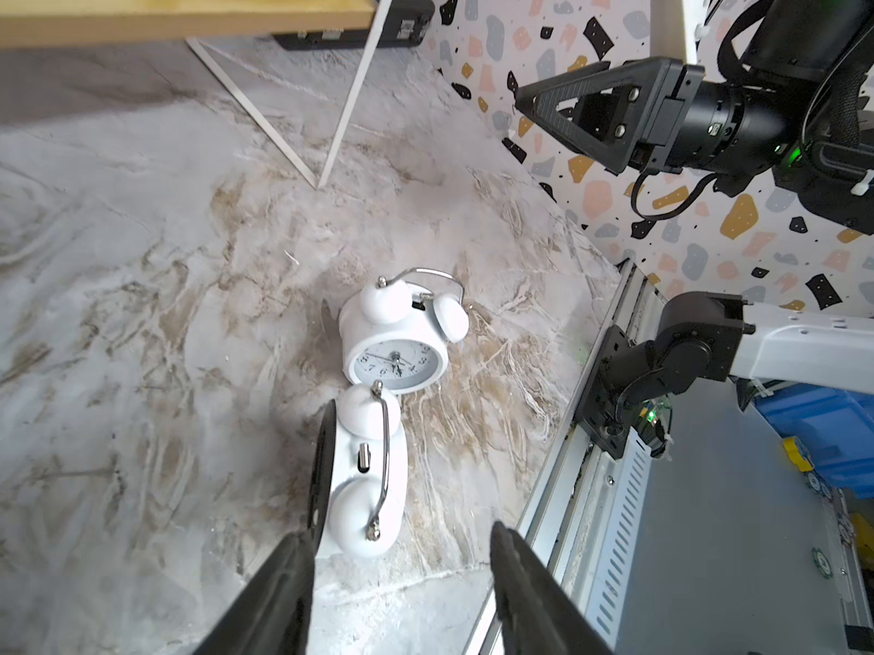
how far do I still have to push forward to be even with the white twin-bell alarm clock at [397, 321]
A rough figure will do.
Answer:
approx. 7 in
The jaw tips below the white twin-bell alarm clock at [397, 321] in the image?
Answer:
yes
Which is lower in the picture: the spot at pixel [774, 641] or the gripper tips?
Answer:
the spot at pixel [774, 641]
